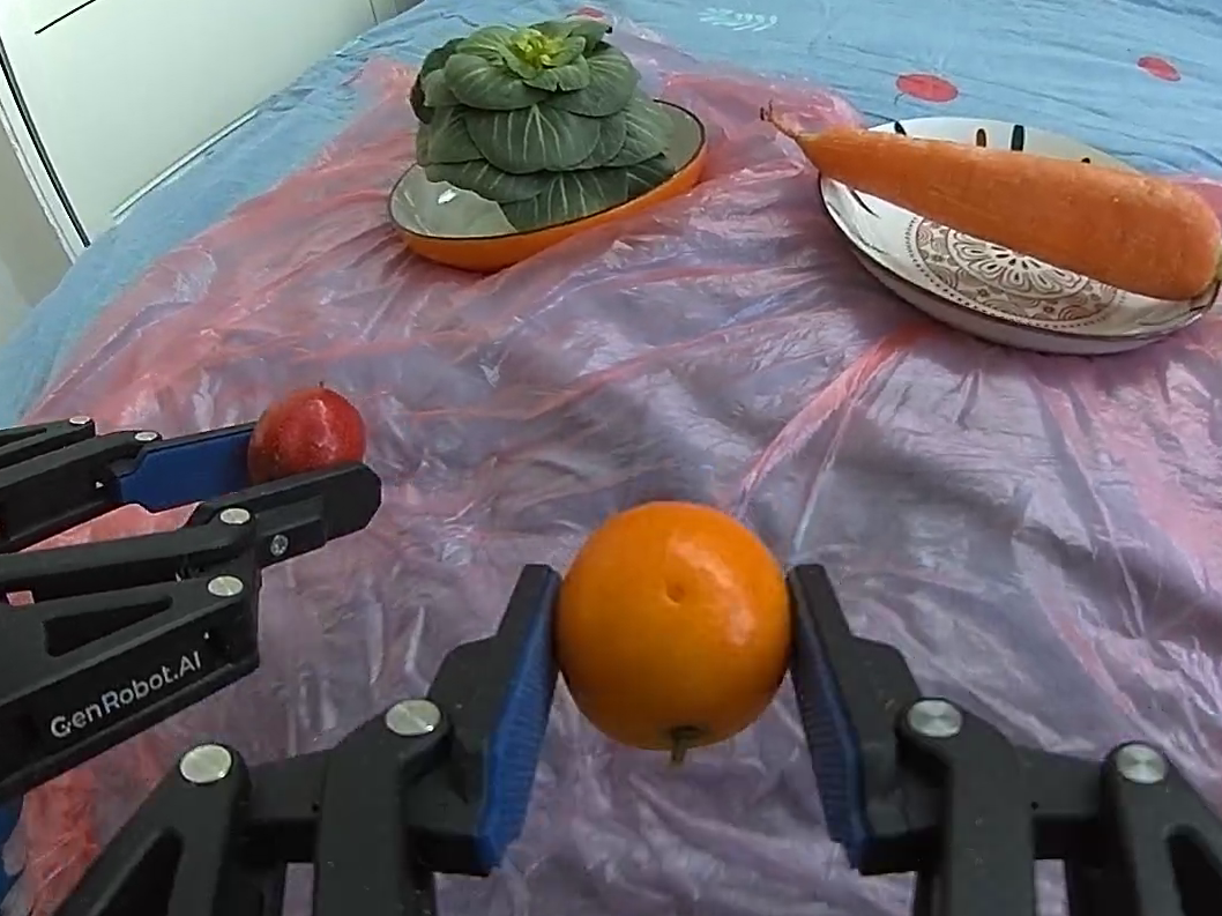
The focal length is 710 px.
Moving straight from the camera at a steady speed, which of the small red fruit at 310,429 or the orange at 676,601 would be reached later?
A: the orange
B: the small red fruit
B
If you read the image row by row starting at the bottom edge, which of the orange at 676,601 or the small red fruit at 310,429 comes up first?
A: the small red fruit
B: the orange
B
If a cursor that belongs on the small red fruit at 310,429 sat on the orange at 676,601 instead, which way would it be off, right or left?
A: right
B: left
A
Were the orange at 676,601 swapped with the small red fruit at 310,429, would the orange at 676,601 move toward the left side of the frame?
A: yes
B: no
A
